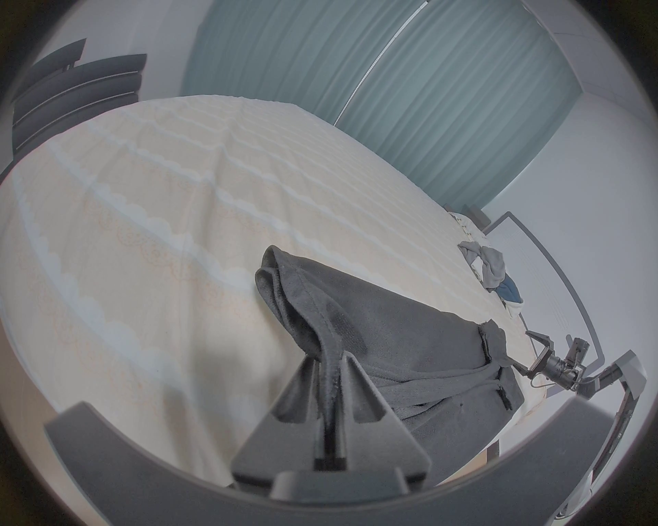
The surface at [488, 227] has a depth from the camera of 1.323 metres.
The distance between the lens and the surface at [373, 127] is 1.186 metres.
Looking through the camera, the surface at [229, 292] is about 0.113 metres away.
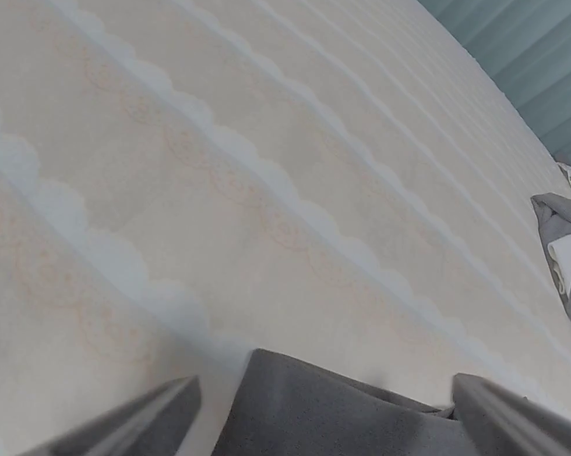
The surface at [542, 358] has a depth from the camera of 0.214 metres.
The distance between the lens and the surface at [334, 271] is 0.142 metres.
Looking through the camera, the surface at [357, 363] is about 0.125 metres away.
